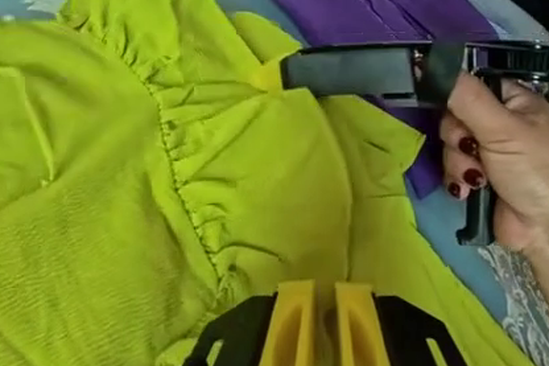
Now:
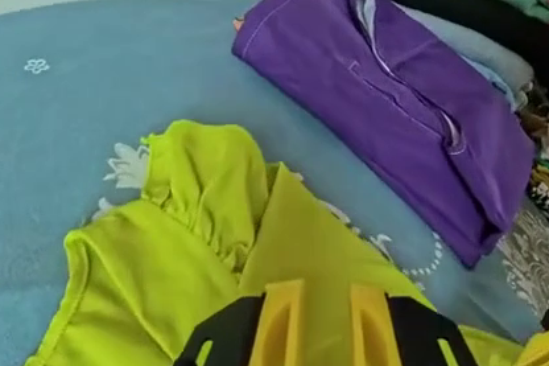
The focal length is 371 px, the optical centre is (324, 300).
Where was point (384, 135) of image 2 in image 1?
[347, 30]
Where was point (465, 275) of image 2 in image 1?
[412, 200]
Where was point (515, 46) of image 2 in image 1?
[535, 11]
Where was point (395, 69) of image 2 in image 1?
out of view
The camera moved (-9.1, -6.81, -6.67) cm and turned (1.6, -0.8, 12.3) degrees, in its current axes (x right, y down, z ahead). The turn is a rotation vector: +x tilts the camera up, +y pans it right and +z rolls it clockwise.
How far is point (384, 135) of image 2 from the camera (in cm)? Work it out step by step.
Same point in image 1: (347, 30)
Lens distortion: too large to triangulate
Estimated depth ≈ 36.7 cm
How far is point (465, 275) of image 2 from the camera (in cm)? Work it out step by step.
Same point in image 1: (412, 200)
Lens distortion: too large to triangulate
Estimated depth ≈ 38.9 cm
